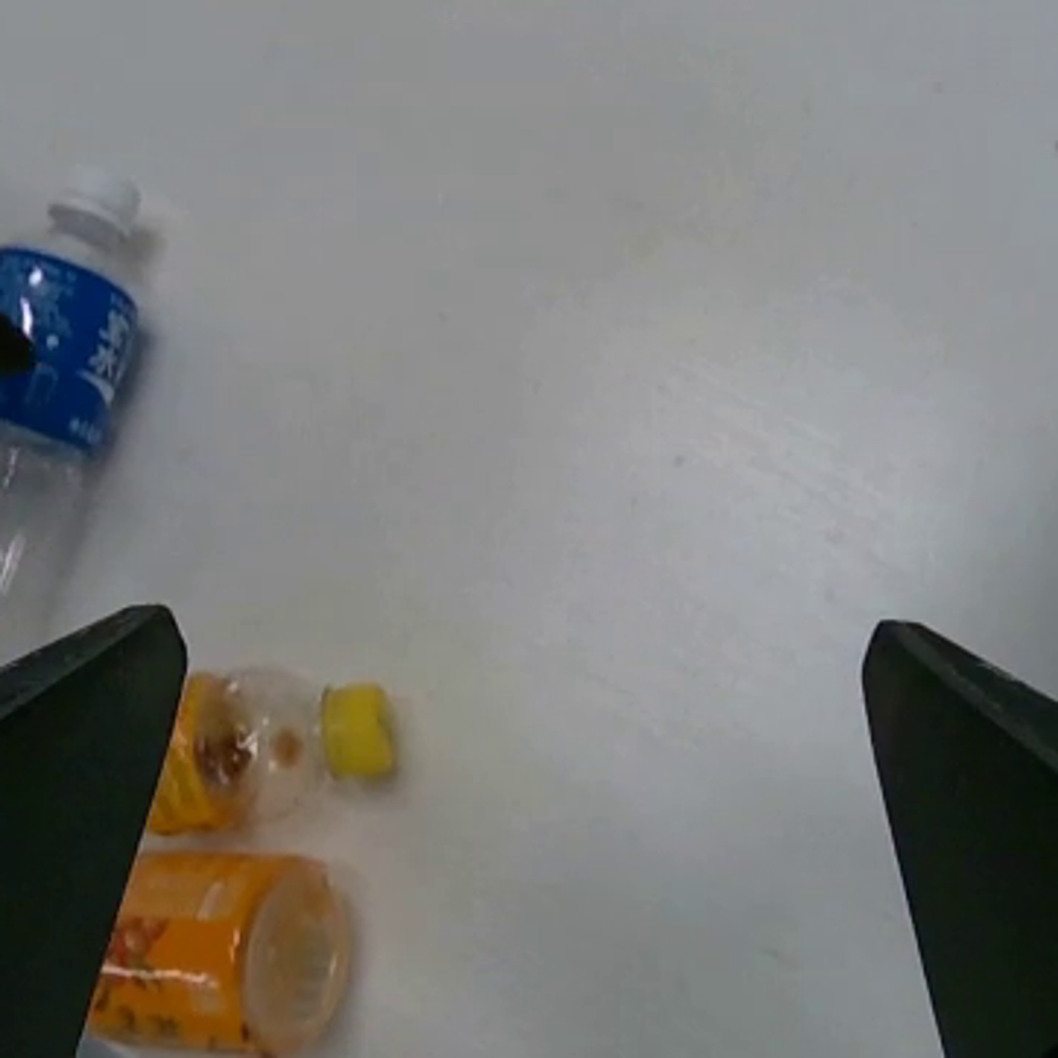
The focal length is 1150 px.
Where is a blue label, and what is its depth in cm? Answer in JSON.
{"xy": [77, 314], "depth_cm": 44.9}
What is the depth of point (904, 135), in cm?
46.0
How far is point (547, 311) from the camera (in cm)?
46.8
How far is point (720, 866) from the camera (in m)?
0.402
